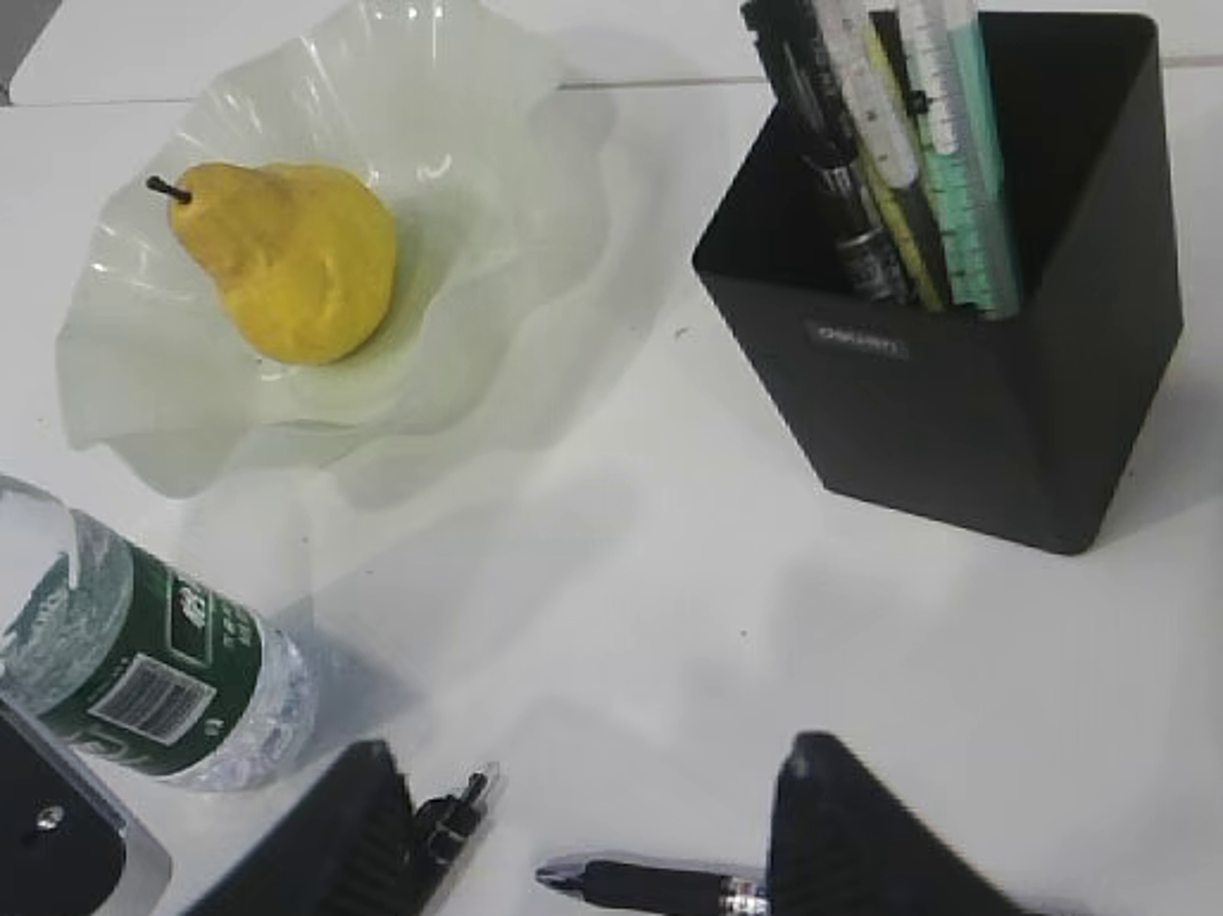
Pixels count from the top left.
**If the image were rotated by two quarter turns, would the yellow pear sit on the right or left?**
right

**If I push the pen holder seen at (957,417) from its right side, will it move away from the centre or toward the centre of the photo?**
toward the centre

